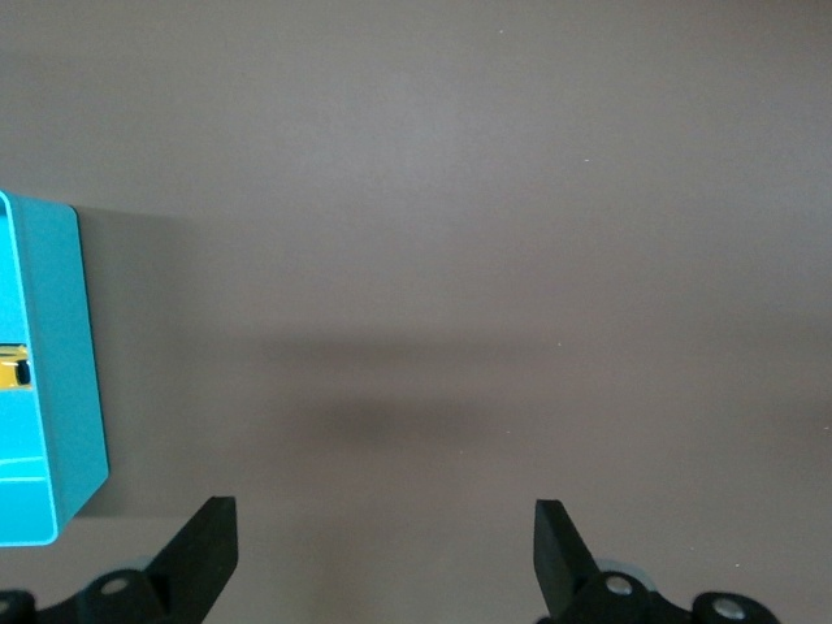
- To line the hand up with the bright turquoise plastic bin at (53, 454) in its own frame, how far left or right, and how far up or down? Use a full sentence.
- To line the gripper up with the bright turquoise plastic bin at (53, 454) in its own frame, it should move 323 mm to the left and 87 mm down.
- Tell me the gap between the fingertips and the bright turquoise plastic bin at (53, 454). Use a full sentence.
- From the end effector fingertips to the bright turquoise plastic bin it is 438 mm.
